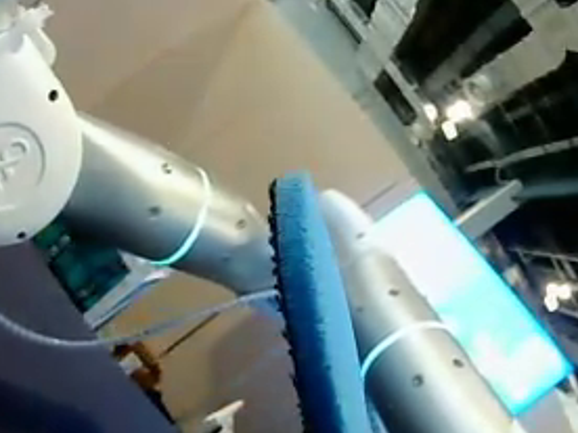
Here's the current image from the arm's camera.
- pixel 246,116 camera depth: 236.9 centimeters.
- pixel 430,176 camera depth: 855.7 centimeters.
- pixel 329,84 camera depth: 234.2 centimeters.
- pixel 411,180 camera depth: 222.2 centimeters.
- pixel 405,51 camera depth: 791.2 centimeters.
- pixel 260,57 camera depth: 240.9 centimeters.
